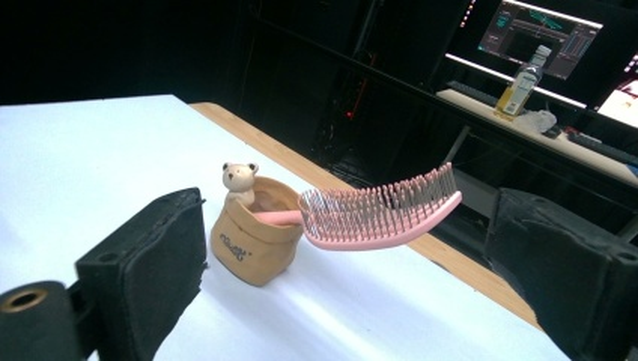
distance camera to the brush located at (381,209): 22.6 cm.
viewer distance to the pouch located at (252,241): 28.2 cm.
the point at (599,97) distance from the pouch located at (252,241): 155.9 cm.
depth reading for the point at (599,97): 126.0 cm.
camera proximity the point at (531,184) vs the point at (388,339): The point at (388,339).
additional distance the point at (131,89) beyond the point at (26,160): 90.4 cm.
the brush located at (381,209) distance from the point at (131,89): 133.1 cm.
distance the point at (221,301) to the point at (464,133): 147.2 cm.
